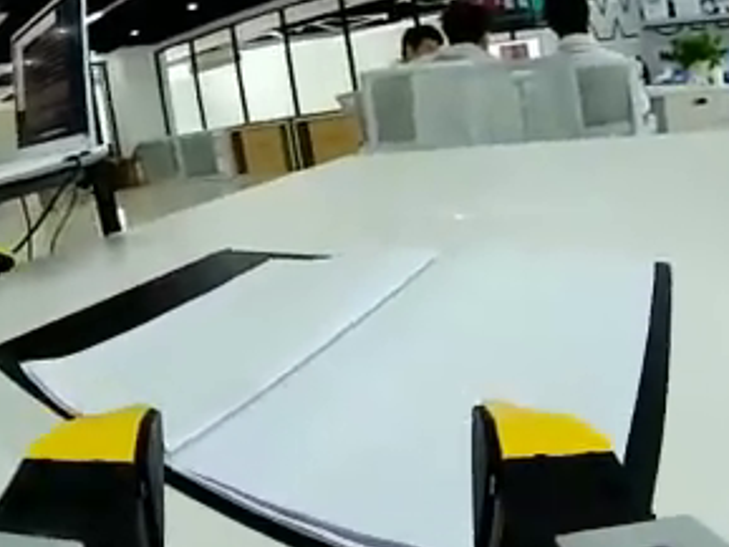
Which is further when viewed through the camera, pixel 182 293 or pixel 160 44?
pixel 160 44

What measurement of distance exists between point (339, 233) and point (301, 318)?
257 mm

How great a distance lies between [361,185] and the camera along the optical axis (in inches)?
37.49

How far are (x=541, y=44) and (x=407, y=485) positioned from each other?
331.6cm

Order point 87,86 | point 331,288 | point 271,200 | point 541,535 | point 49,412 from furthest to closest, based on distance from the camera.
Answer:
1. point 271,200
2. point 87,86
3. point 331,288
4. point 49,412
5. point 541,535

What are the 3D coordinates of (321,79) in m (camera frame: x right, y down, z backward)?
(-0.422, -1.963, -5.112)

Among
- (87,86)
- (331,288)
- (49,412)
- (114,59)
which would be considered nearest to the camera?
(49,412)

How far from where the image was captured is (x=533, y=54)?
3004 millimetres

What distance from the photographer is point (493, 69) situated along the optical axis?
1.340 metres

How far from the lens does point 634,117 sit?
1.993 meters

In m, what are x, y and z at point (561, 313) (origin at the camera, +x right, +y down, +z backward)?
(0.128, 0.029, -0.329)

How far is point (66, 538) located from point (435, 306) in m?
0.332

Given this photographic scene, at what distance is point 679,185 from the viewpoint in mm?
581

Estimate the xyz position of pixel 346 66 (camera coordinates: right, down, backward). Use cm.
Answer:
(-16.1, -209.6, -510.7)

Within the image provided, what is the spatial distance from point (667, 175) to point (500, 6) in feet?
9.119

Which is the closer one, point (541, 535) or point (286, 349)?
point (541, 535)

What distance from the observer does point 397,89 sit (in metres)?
1.839

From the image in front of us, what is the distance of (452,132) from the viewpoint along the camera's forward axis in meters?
1.382

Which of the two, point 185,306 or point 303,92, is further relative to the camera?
point 303,92

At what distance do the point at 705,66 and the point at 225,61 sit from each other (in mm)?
4329

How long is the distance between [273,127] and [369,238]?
493.7cm

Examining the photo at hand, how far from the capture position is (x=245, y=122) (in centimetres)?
513.0

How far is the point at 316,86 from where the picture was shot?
5127 millimetres
